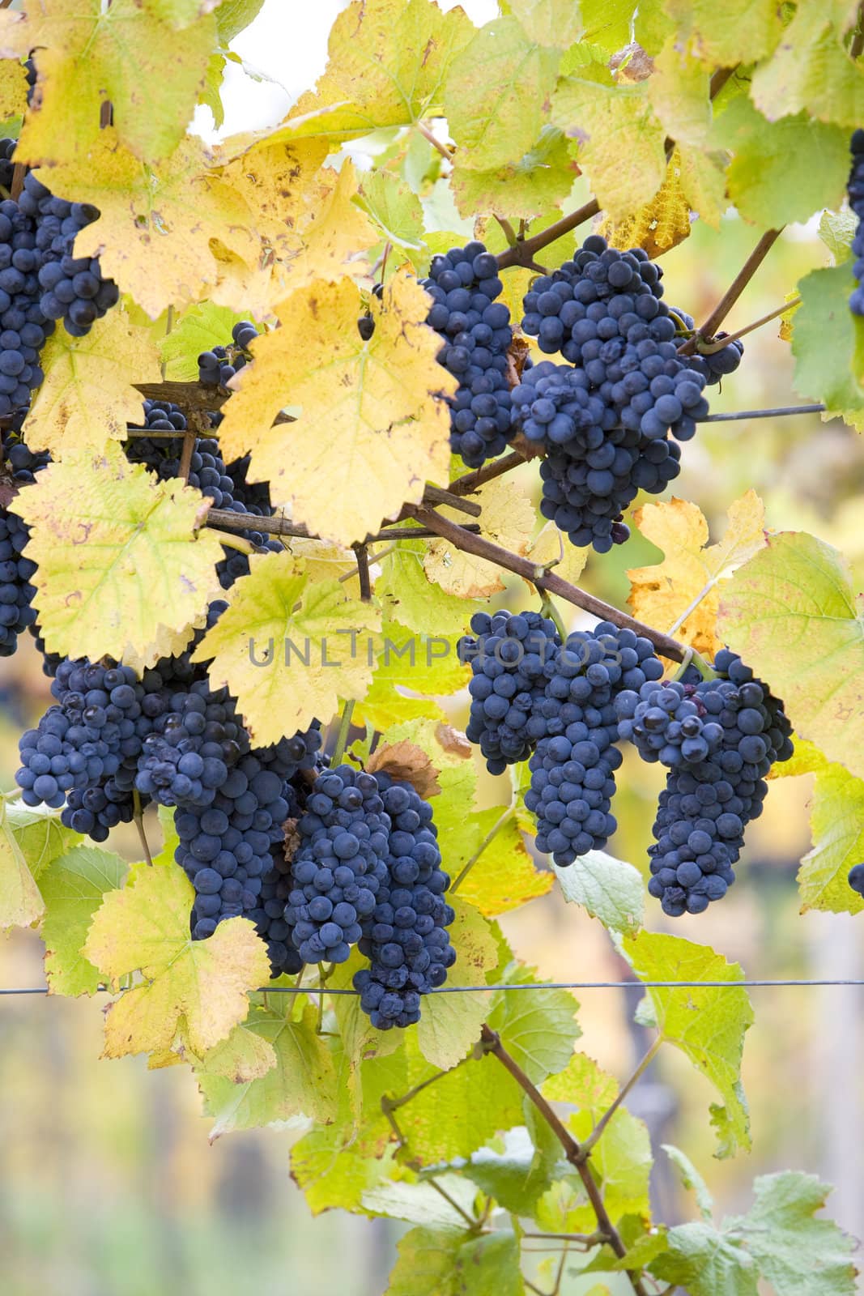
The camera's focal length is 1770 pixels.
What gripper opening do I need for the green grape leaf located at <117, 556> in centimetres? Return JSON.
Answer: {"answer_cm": 11.3}
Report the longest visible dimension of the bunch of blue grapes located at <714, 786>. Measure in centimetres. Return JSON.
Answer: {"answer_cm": 13.7}
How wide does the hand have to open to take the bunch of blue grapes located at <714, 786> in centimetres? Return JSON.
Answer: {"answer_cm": 8.4}
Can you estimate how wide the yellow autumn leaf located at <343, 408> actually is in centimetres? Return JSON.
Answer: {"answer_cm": 11.1}
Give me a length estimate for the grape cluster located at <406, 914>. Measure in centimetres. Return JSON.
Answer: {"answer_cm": 13.4}
